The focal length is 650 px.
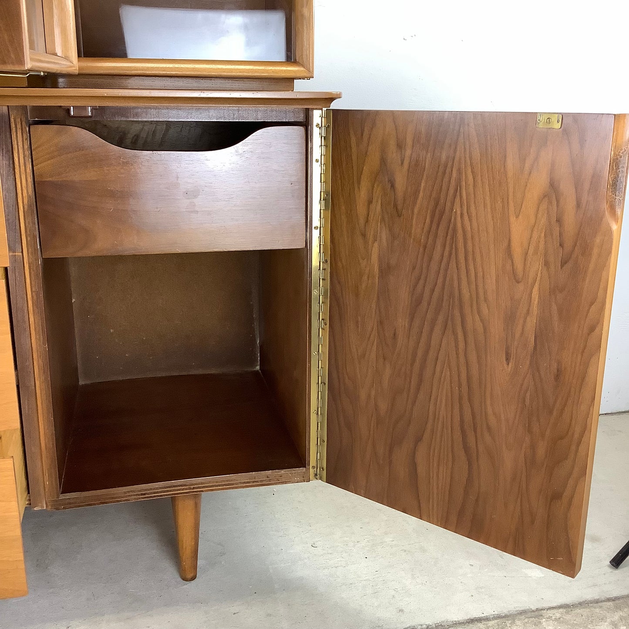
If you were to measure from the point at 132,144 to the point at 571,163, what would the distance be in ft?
2.78

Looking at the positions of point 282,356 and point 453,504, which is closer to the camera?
point 453,504

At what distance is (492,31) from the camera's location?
1452mm

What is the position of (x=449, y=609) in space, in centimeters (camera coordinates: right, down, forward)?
(22, 48, 105)

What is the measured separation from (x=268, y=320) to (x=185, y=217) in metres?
0.52

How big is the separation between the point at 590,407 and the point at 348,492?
738mm

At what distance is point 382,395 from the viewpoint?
0.95m

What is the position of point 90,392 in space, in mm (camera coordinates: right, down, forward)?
(-477, 167, 1385)

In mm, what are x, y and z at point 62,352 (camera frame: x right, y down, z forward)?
(-458, 70, 1183)

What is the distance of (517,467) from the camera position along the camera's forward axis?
0.85 meters

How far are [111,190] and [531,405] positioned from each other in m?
0.61

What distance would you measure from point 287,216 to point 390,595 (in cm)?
65

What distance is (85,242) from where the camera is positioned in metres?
0.85

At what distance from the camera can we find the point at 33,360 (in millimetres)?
857

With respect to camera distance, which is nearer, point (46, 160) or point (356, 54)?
point (46, 160)

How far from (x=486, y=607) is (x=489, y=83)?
1.10 meters

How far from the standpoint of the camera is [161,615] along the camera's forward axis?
1.02 m

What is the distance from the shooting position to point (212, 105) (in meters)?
0.84

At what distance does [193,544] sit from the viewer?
107cm

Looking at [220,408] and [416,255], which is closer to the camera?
[416,255]

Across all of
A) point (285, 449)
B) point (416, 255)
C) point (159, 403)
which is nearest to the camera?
point (416, 255)

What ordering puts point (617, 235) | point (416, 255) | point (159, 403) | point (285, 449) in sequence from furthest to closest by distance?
point (159, 403) > point (285, 449) > point (416, 255) > point (617, 235)

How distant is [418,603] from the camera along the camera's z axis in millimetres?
1059
